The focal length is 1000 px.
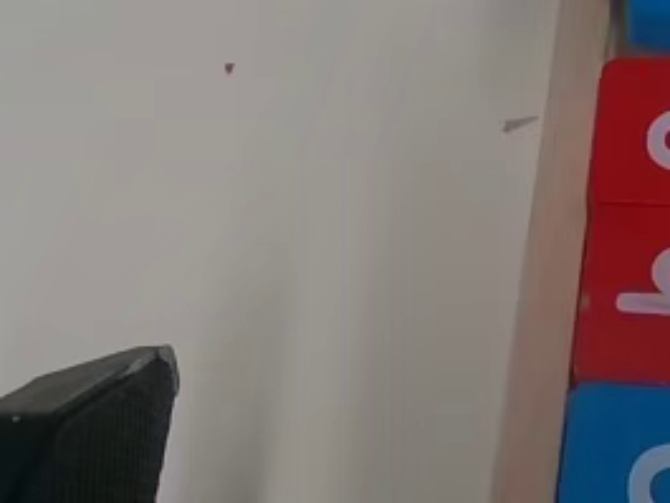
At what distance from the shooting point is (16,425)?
0.079 metres

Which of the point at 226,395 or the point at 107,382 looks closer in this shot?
the point at 107,382

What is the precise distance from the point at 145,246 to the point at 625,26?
99mm

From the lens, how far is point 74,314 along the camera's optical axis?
0.623ft

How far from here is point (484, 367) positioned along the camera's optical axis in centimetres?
15.7

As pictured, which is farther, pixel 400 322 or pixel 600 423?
pixel 400 322

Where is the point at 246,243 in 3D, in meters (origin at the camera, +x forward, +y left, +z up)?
(0.187, 0.016, 0.001)

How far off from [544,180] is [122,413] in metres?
0.097

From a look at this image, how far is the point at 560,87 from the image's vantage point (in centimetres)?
17.8

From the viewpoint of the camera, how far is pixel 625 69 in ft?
0.550

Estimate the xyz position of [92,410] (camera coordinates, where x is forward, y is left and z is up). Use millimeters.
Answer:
(85, 20, -13)

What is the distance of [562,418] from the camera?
5.58 inches

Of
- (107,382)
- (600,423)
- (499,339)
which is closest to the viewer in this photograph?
(107,382)

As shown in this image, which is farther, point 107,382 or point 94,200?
point 94,200

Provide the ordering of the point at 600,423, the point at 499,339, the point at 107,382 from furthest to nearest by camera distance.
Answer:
the point at 499,339 → the point at 600,423 → the point at 107,382

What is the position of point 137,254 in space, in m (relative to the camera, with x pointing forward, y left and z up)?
(0.193, 0.037, -0.001)

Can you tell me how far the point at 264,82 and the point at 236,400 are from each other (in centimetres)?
7.1

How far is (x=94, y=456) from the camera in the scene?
8.5 centimetres

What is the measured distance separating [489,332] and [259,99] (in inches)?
2.93

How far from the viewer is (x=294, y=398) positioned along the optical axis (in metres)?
0.166

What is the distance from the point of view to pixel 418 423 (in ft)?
0.512

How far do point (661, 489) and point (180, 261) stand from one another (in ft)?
0.324

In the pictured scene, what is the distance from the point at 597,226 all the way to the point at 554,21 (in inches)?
2.23
